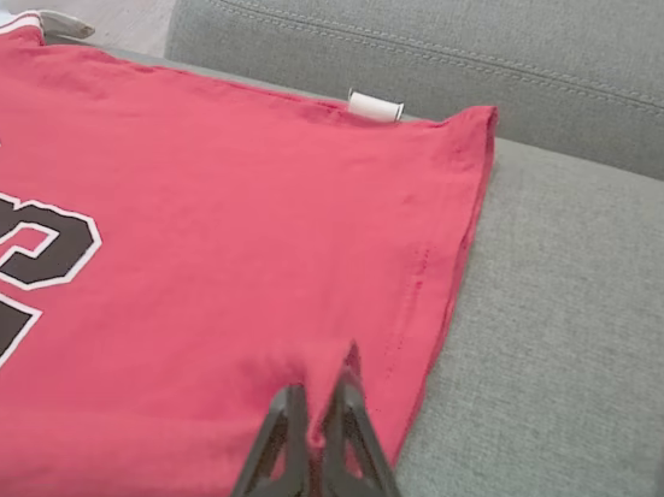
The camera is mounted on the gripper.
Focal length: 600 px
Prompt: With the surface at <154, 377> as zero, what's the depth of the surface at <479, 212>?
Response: 0.084 m farther.

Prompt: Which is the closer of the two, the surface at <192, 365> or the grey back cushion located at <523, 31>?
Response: The surface at <192, 365> is nearer the lens.

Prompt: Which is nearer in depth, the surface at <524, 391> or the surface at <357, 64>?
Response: The surface at <524, 391> is in front.

